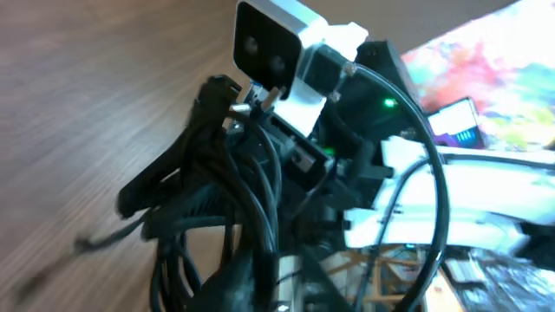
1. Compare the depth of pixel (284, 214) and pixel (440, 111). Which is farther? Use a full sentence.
Between pixel (284, 214) and pixel (440, 111), the one lying at greater depth is pixel (440, 111).
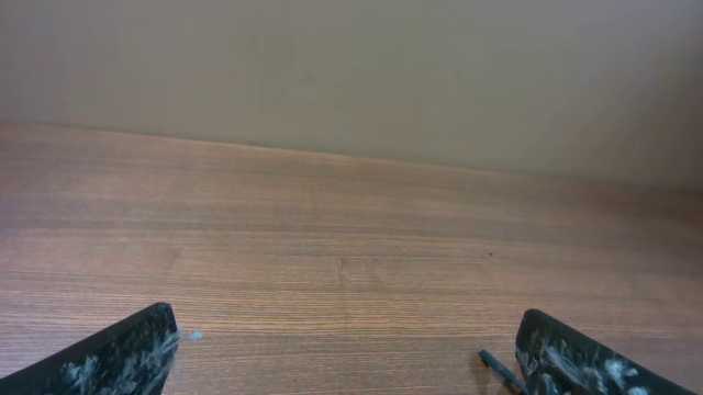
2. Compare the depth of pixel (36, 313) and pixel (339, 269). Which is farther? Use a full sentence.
Between pixel (36, 313) and pixel (339, 269), the one lying at greater depth is pixel (339, 269).
